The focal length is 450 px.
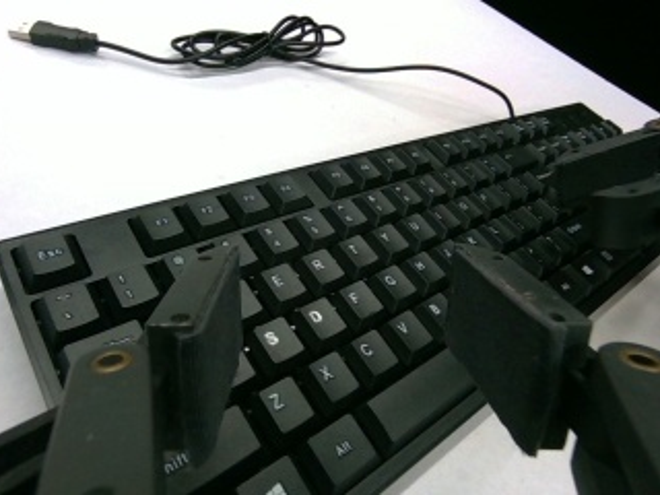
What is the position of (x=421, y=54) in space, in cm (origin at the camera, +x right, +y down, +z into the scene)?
(8.2, -17.4, 40.7)

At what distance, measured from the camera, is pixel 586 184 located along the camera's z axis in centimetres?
18.7

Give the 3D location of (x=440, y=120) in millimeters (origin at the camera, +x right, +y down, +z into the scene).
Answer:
(80, -93, 333)

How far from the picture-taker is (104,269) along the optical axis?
0.146 metres

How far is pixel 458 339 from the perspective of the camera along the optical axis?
0.104m

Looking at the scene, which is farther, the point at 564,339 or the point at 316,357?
the point at 316,357

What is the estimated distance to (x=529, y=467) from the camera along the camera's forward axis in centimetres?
16.9

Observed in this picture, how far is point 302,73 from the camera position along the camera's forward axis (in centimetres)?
31.9

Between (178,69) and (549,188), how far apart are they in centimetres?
23.7

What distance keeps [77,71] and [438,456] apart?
0.866 feet

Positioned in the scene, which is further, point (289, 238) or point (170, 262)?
point (289, 238)

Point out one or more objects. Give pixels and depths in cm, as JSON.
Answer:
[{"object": "keyboard", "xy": [526, 155], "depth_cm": 28.7}]

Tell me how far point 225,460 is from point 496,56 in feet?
1.539

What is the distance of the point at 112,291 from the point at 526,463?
16.0 centimetres

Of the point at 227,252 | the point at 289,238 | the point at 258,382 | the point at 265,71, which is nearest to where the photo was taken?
the point at 227,252

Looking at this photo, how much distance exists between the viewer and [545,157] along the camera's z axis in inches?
11.58

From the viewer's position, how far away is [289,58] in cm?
31.8

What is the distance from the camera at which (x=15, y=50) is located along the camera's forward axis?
23.9 centimetres
